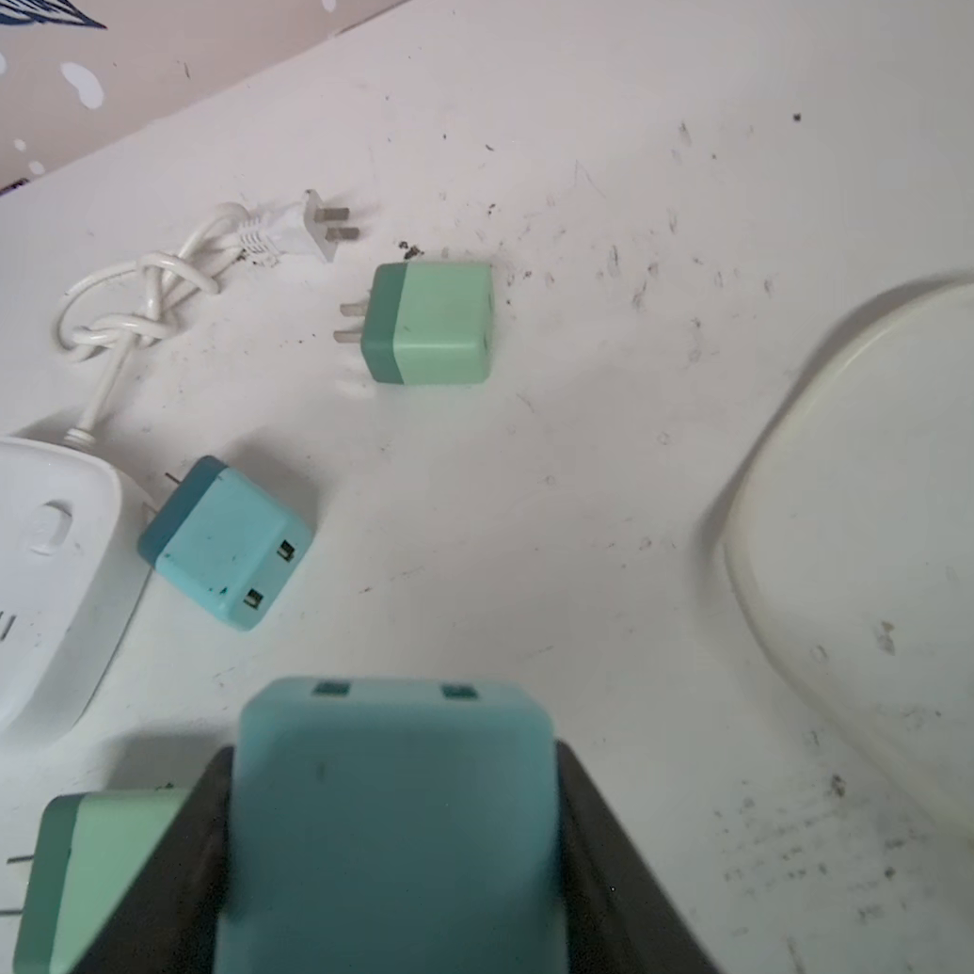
If this photo were mirrored horizontally, would the two-tone green plug cube at (429,311) appear to the left or right of the teal-green cube plug at (222,542)?
Answer:
left
Would nudging the camera leftward bring the teal-green cube plug at (222,542) closer to the middle of the view?
Answer:
yes
